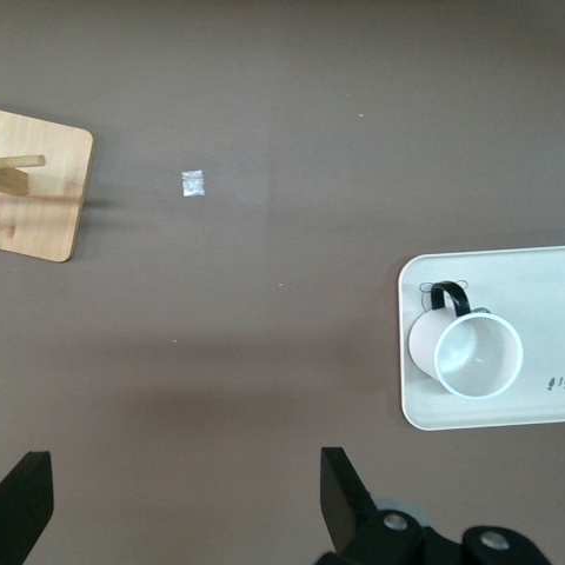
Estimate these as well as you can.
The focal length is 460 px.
can u tell if the black handle at (453, 288) is left or right of gripper
Answer: right
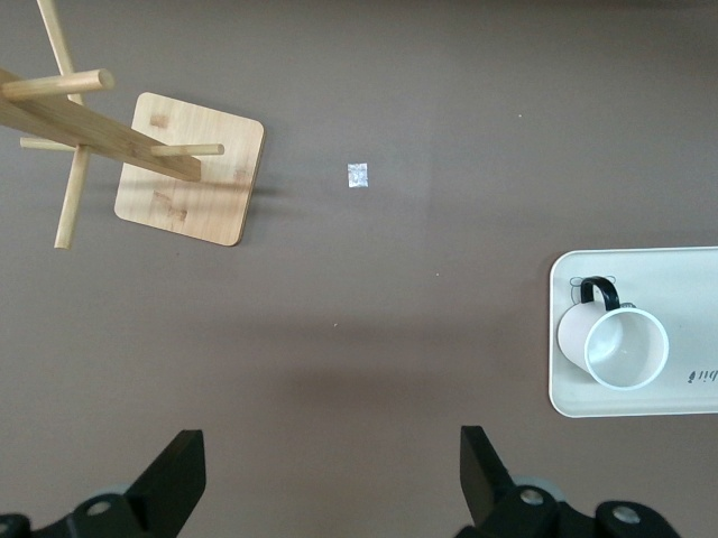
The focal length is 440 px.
can u tell if the black handle at (607, 288) is left or right of gripper
Answer: right
